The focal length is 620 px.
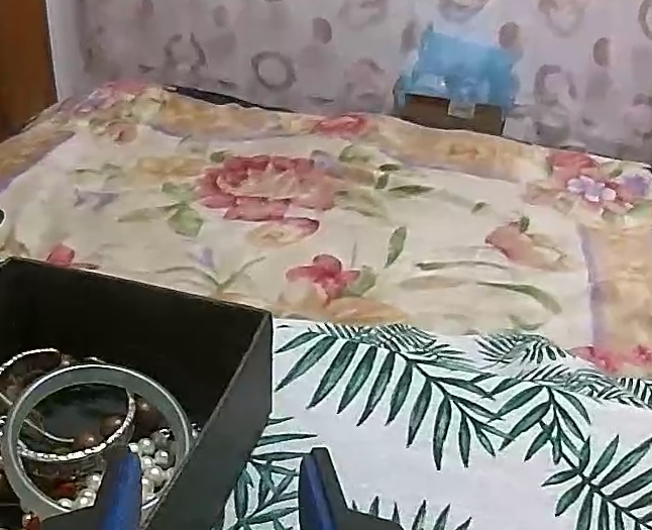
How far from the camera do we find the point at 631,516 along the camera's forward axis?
223mm

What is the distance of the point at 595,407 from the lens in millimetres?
272

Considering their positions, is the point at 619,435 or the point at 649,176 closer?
the point at 619,435

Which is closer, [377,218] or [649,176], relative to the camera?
[377,218]

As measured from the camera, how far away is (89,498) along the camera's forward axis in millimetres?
197

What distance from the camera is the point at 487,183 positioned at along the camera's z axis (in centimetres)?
117.6

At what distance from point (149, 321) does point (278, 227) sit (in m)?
0.74

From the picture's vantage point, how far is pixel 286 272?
87.0 cm

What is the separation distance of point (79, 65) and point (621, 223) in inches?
78.84

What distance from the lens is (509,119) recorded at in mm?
1926

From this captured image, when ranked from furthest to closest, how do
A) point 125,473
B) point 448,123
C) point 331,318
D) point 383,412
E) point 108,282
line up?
point 448,123 → point 331,318 → point 383,412 → point 108,282 → point 125,473

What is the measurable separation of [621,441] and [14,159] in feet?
3.73

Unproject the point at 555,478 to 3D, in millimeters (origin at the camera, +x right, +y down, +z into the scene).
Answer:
(100, 86, 240)

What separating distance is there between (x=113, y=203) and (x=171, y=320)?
84.9cm

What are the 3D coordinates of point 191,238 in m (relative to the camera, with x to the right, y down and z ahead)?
(-0.203, -0.041, 0.930)

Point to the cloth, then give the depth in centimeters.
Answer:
(527, 493), 23.4 centimeters

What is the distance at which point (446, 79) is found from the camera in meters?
1.87

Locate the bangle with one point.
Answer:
(103, 432)

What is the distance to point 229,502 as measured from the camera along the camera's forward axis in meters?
0.22
